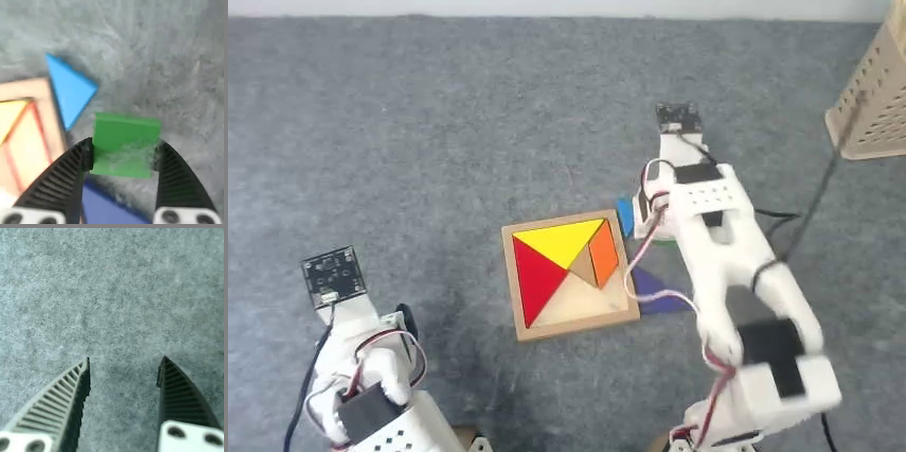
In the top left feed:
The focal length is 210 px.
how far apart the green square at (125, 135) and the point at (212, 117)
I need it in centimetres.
They're about 6.3 cm apart.

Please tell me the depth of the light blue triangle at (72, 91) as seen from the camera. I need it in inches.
Close to 5.2 in.

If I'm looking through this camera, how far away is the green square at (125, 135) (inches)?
Around 4.9 in.

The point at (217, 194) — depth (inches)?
6.2 in from the camera.

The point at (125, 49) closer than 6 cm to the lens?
no

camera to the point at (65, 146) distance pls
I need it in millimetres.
It's roughly 147 mm from the lens.

